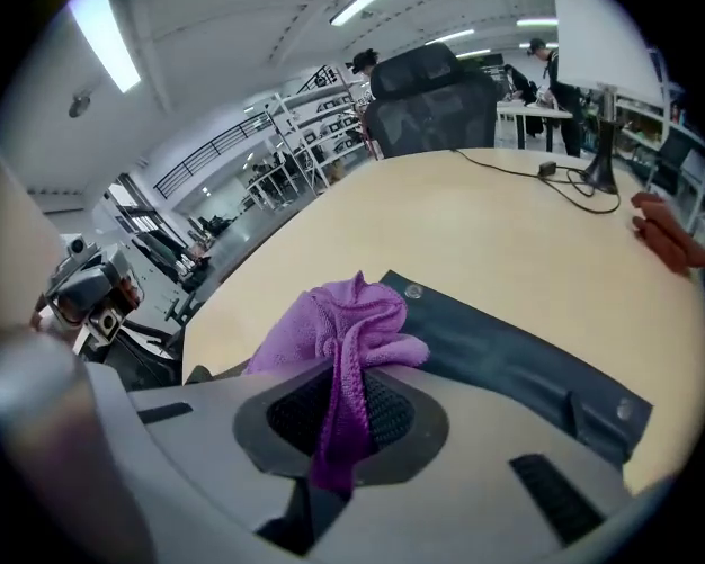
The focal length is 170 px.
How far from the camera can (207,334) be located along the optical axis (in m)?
0.321

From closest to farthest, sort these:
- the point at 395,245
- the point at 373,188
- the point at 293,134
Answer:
the point at 395,245
the point at 373,188
the point at 293,134

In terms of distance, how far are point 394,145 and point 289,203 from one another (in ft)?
11.190

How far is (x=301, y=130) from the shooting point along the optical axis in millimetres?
2228

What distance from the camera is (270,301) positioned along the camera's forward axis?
0.293 metres

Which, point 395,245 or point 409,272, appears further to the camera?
point 395,245

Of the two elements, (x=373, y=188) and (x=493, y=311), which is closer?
(x=493, y=311)

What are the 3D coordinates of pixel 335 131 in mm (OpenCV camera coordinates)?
(-309, -2808, 2529)

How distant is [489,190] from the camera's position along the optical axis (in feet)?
0.808

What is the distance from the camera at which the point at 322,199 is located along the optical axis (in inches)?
22.46

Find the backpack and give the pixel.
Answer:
[520, 356]

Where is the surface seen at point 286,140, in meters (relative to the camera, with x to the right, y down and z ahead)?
(-1.174, -2.559, 2.404)

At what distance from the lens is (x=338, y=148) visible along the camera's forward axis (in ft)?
9.309

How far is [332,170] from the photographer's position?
2828mm

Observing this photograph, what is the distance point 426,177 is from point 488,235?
273mm

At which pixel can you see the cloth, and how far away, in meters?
(345,327), 0.110 meters

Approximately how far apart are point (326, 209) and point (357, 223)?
0.601 ft

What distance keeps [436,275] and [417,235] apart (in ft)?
0.279

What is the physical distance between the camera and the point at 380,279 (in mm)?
221
